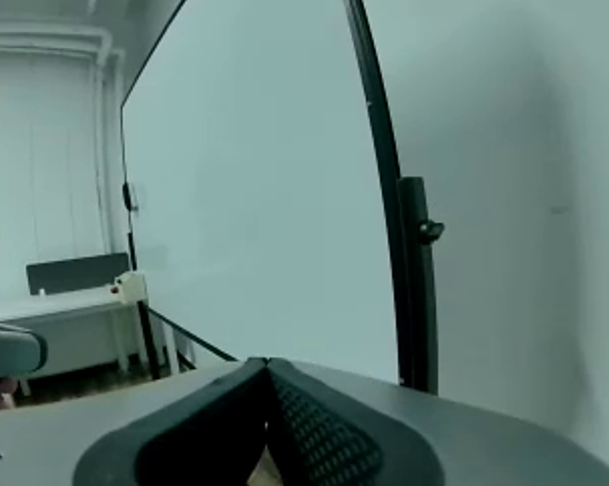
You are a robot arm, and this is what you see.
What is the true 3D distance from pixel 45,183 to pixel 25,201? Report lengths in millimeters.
216 millimeters
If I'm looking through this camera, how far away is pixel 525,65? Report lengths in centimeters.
46.1 centimeters
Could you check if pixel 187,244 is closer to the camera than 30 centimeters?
no
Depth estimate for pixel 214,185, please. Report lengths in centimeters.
58.0 centimeters
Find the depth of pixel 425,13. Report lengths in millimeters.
566 millimeters
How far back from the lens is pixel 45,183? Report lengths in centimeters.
185.3 centimeters
